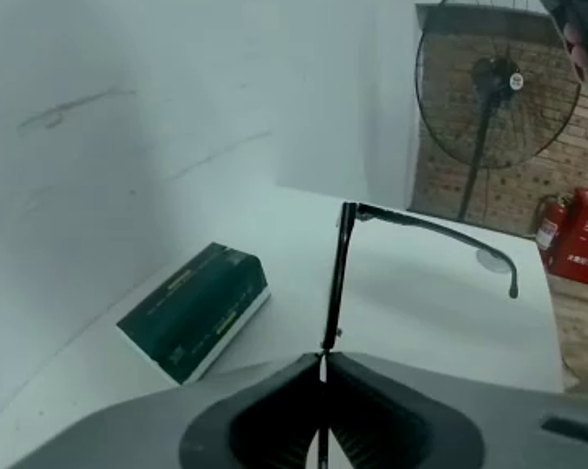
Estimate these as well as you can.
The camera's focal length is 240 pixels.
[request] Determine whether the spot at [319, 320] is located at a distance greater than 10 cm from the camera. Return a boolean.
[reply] True
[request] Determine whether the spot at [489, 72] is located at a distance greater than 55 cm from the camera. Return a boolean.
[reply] True
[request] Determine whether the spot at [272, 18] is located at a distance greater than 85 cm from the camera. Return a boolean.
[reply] False
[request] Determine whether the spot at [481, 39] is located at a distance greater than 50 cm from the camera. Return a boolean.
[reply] True
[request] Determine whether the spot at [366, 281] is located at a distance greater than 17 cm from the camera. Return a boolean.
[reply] True
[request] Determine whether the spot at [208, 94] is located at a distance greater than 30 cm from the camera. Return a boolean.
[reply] True
